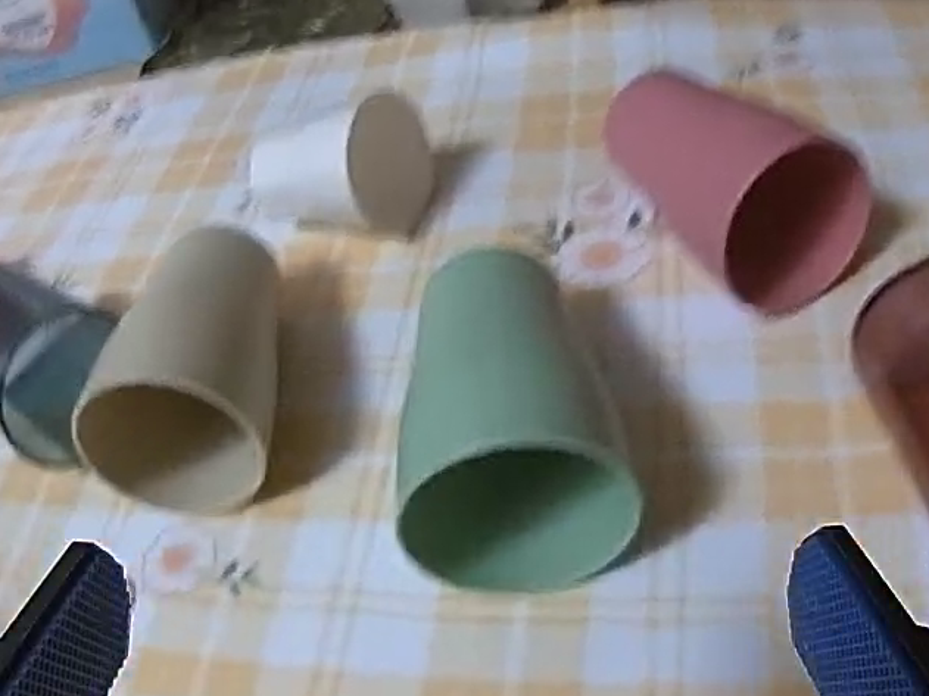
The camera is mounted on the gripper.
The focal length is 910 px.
Query: If this picture were rotated 180 degrees, would the green cup near (518, 490) end up to the left or right of the pink cup near (804, 184)?
Result: Right
Query: If a curtain were drawn across the photo starting from the right edge, would the pink cup near (804, 184) be hidden before the centre is?
Result: Yes
Query: If the picture were rotated 90 degrees to the right, would the white cup near (362, 164) sit below or above the green cup near (518, 490)?
Result: Above
Query: If the image were displayed upside down on a monitor, which of the pink cup near (804, 184) or the beige cup near (174, 424) would a viewer see further up the screen?
Result: The beige cup
Query: If the white cup near (362, 164) were pulled directly toward the beige cup near (174, 424), would it move to the left or right in the image?
Result: Left
